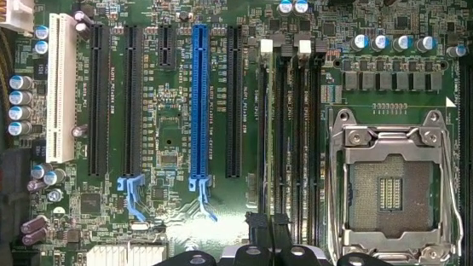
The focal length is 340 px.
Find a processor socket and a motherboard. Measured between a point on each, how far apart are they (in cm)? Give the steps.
Processor socket: pixel (393, 212), depth ~ 20.4 cm
Motherboard: pixel (205, 95), depth ~ 20.3 cm
Offset across the image ~ 13.5 cm
Depth offset = 20.4 - 20.3 = 0.1 cm
Distance = sqrt(offset across the image**2 + depth offset**2) = sqrt(13.5**2 + 0.1**2) = 13.5 cm
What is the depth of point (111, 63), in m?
0.21
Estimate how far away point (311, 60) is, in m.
0.20
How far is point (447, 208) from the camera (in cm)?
20.5
